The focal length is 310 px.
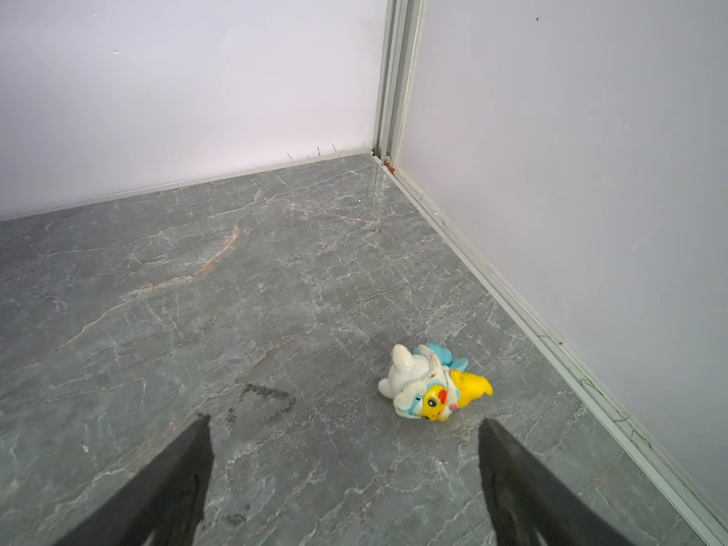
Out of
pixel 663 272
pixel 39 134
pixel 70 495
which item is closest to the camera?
pixel 70 495

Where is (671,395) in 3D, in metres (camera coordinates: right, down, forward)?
(0.229, 0.085, 0.248)

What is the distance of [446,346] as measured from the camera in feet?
0.898

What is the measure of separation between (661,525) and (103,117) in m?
0.594

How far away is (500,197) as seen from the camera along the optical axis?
33.7 centimetres

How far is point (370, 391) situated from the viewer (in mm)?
243

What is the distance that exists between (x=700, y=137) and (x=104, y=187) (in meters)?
0.568

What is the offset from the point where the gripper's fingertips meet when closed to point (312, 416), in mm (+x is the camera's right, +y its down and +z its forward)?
(-31, 51, 131)

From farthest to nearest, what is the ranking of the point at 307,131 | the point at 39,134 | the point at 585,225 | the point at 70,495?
1. the point at 307,131
2. the point at 39,134
3. the point at 585,225
4. the point at 70,495

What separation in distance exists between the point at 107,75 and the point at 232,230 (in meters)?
0.205

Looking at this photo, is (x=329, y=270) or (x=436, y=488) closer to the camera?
(x=436, y=488)

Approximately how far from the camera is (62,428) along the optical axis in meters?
0.202

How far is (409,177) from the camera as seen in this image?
18.44 inches

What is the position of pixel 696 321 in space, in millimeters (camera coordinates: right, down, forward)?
(224, 30, 224)

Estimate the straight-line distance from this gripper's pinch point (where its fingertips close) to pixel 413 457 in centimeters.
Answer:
14.7

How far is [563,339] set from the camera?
30.3 cm

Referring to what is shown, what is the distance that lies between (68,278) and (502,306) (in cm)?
41.9

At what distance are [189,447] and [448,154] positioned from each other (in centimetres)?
39.0

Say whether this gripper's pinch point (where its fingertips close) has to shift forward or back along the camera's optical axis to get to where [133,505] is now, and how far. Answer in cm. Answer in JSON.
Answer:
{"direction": "back", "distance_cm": 3.6}

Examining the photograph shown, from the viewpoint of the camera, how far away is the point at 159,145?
37.2cm

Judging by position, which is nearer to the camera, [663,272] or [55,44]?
[663,272]

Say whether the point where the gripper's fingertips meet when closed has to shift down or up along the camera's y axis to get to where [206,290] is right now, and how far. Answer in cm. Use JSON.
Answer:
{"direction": "up", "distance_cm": 3.2}

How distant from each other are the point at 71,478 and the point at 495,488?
0.251 m

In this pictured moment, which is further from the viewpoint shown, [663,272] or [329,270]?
[329,270]

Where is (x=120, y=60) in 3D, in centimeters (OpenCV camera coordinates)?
(-26.4, -21.5, 30.6)

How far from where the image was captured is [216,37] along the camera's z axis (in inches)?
13.03

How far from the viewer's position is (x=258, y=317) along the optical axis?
0.893 feet
